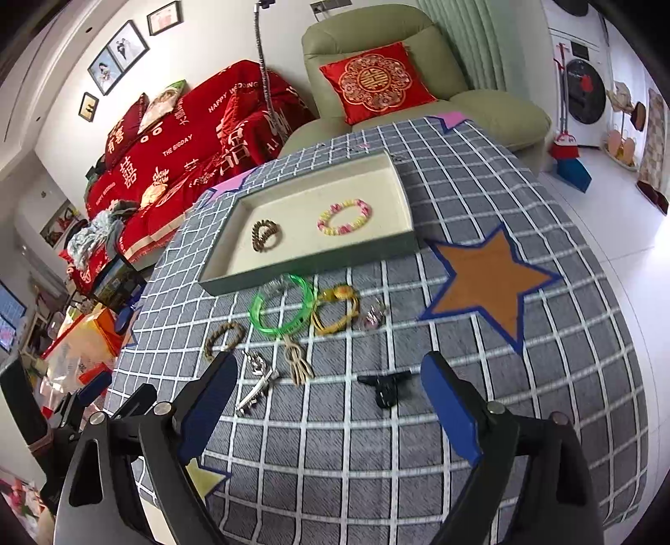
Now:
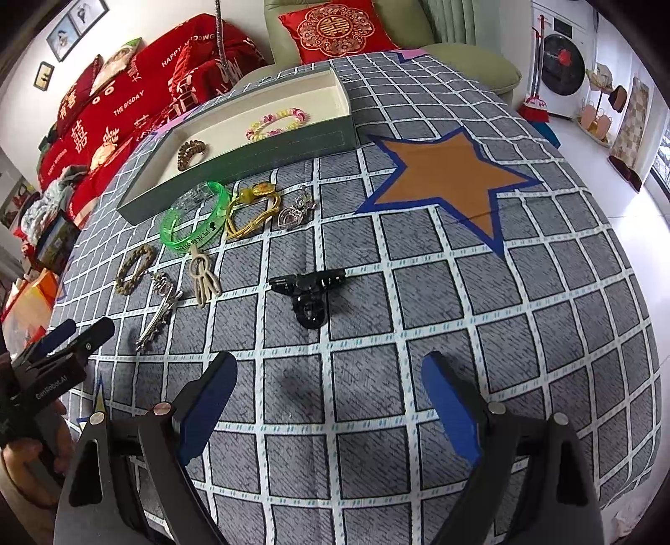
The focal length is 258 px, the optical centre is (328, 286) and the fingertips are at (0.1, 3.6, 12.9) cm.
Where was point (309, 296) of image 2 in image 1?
[386, 390]
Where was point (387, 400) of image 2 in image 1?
[432, 456]
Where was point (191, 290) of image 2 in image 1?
[286, 372]
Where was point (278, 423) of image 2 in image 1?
[359, 470]
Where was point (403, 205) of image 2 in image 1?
[452, 313]
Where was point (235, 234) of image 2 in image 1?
[323, 330]
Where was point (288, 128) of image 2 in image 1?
[356, 224]
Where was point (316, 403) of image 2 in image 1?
[386, 458]
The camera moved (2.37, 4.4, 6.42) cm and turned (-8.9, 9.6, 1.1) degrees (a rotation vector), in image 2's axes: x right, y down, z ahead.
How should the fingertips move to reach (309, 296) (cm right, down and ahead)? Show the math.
Same point in image 1: (386, 390)
Lens distortion: too large to triangulate
Depth ≈ 13.6 cm
Right of the camera = (x - centre x) · depth / focal length = (309 - 328) · 13.6 / 258 = -1.0 cm
Down from the camera = (y - centre y) · depth / focal length = (296 - 286) · 13.6 / 258 = 0.5 cm
From the fingertips = (right, down, depth) - fingertips = (-1.0, 0.5, 13.6) - (0.1, 3.6, 12.9) = (-1.1, -3.1, 0.7) cm
Between the fingers? no
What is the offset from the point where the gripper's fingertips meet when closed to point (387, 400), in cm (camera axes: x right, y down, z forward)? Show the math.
Same point in image 1: (432, 456)
Lens distortion: too large to triangulate
Depth ≈ 11.4 cm
Right of the camera ≈ 2.9 cm
Down from the camera ≈ 5.5 cm
From the fingertips = (right, down, depth) - fingertips = (2.9, 5.5, 11.4) - (0.1, 3.6, 12.9) = (2.8, 1.9, -1.5) cm
Between the fingers? maybe
